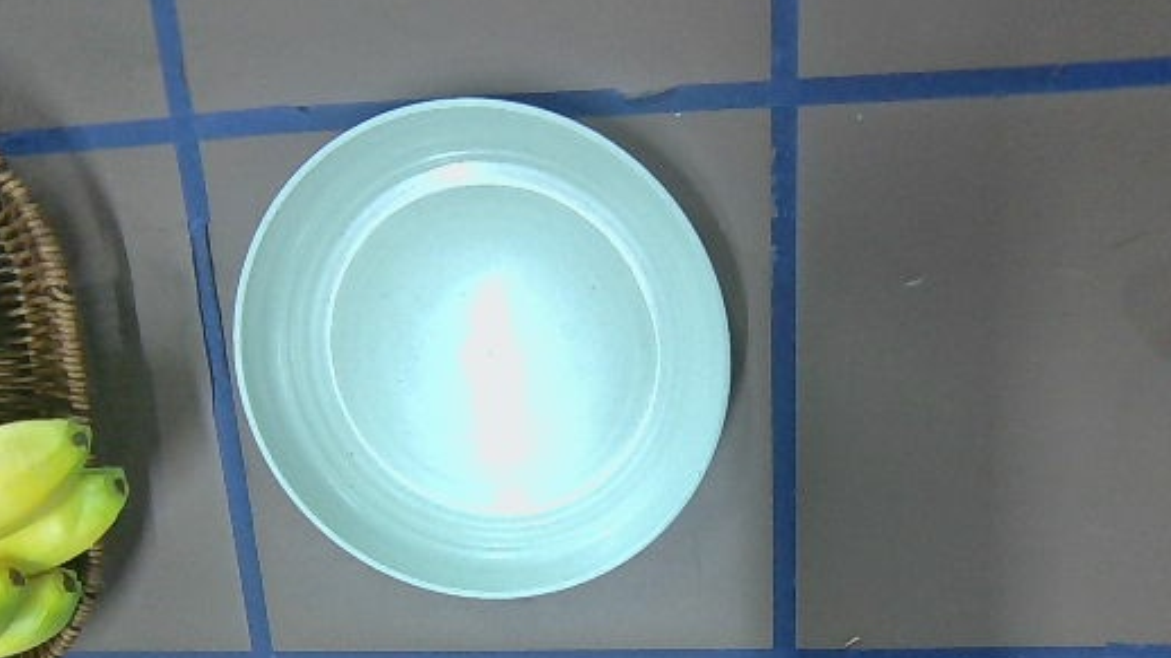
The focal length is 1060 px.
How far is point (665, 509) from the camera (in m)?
0.43
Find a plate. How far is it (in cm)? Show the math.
Pixel: (482, 347)
Edges: (481, 100), (481, 595)
Span in pixels = 595 - 100 = 495 px
Actual span: about 19.6 cm
Depth = focal length * actual span / span in pixels = 1060 * 19.6 / 495 = 42.0 cm
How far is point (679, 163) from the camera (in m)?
0.41
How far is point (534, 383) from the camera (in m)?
0.43
